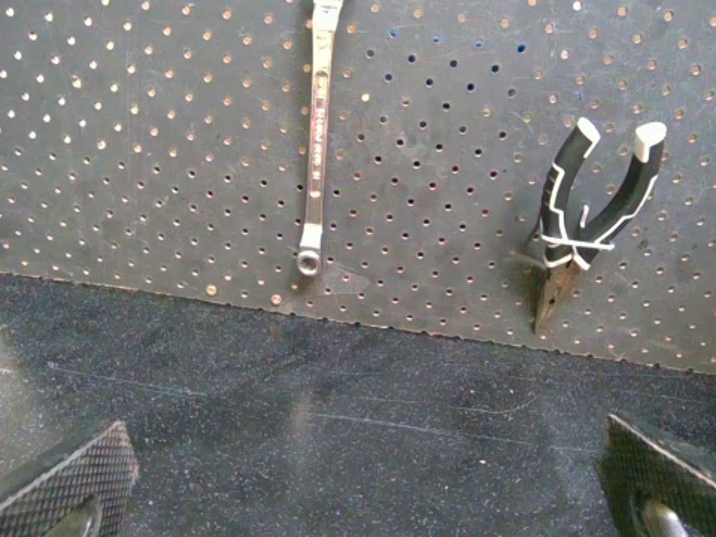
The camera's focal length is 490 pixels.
Input: how far ahead along the gripper direction is the pegboard at (117, 106)
Output: 10.3 in
Input: I need to point straight at the pegboard at (117, 106). How much left/right, how much up/down?
Output: Left 7.0 in / up 1.1 in
Input: tool tip to the pliers at (575, 243), distance please
Output: 9.8 in
Input: What's the left-right separation from the fingertips to the silver wrench at (322, 38)?
Output: Left 1.3 in
Input: Along the line the hand is pointing, how far ahead of the fingertips does the silver wrench at (322, 38) lie?
Output: 9.4 in
